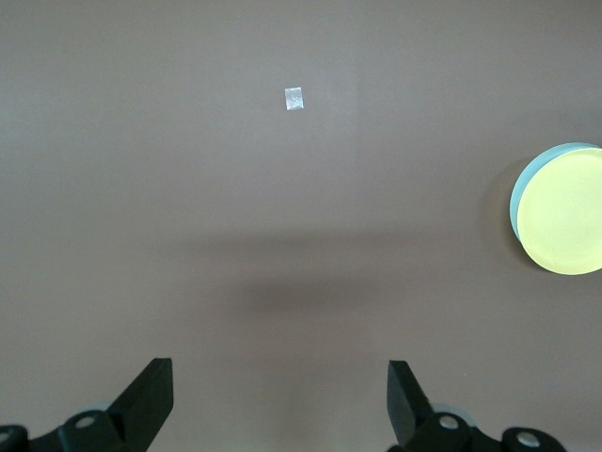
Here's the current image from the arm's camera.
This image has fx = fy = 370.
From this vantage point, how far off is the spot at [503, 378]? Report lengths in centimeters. 60.3 cm.
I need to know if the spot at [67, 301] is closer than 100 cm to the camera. Yes.
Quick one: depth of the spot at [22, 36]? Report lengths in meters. 0.510 m.
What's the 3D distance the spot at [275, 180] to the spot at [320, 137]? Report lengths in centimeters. 9.1 cm.
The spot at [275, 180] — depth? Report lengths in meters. 0.545 m.
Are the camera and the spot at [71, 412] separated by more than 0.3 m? Yes.
